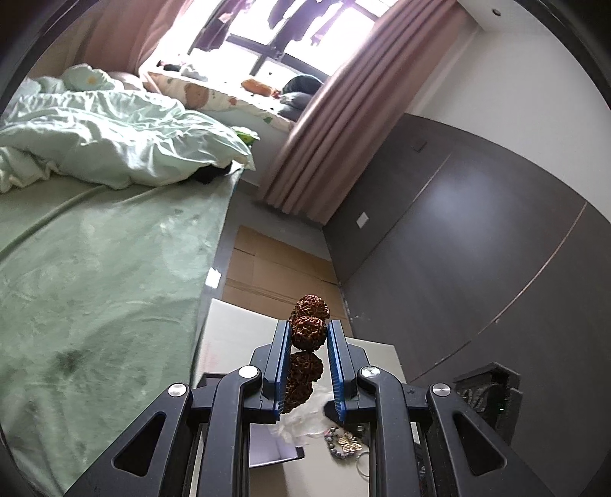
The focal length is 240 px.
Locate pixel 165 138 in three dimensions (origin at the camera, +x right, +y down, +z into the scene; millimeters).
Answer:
(-429, -385, 538)

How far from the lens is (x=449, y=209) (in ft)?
2.901

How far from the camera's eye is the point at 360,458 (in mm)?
277

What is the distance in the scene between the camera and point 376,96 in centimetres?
117.6

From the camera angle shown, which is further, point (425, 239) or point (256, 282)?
point (256, 282)

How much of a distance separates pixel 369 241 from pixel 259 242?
641 mm

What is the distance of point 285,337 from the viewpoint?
0.104 meters

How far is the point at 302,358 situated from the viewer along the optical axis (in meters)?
0.114

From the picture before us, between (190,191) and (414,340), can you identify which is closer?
(190,191)

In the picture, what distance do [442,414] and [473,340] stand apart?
2.626 ft

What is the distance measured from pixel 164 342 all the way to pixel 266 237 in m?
1.189

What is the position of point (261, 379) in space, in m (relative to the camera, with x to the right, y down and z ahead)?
(-0.017, 0.042, 0.078)

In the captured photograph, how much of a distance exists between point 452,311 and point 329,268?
913 millimetres

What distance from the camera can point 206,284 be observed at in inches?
16.14

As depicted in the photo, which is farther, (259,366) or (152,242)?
(152,242)

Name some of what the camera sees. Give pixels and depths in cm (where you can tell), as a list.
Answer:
- green bed [95, 267]
- dark tray [271, 450]: 21.8 cm

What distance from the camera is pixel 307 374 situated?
114 mm

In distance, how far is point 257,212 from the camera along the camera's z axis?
158.8cm
